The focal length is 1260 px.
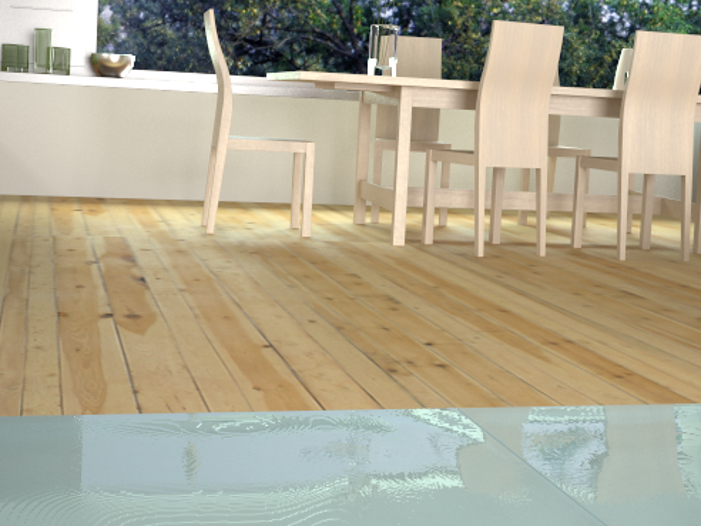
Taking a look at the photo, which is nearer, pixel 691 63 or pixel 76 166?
pixel 691 63

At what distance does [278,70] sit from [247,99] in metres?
0.54

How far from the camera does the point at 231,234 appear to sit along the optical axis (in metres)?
5.82

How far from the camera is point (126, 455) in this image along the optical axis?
228 centimetres

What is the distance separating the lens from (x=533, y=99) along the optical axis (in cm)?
550

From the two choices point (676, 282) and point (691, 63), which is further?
point (691, 63)

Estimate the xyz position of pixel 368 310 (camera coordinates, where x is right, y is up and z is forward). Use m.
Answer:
(0.06, -0.14, 3.93)

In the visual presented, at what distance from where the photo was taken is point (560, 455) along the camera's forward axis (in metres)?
2.39

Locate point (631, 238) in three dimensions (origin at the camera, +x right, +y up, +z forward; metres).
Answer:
(1.47, 0.13, 6.54)

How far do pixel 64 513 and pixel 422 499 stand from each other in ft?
1.86

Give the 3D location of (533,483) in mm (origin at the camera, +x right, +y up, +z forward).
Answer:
(319, -383, 2206)

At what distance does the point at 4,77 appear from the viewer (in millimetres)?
7166

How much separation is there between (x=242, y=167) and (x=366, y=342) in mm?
4269

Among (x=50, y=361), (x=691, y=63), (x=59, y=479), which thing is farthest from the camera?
(x=691, y=63)

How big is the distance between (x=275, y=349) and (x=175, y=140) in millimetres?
4359

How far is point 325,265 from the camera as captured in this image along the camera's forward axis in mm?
4909

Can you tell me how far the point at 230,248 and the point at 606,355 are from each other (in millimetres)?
2274

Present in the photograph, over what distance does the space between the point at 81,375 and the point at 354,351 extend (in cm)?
73

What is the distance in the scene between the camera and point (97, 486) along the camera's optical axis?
6.89ft

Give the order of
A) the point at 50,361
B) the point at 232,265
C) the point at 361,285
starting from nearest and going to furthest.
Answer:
1. the point at 50,361
2. the point at 361,285
3. the point at 232,265

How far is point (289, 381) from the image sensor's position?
292cm

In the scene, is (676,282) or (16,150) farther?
(16,150)

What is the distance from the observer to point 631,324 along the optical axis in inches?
153
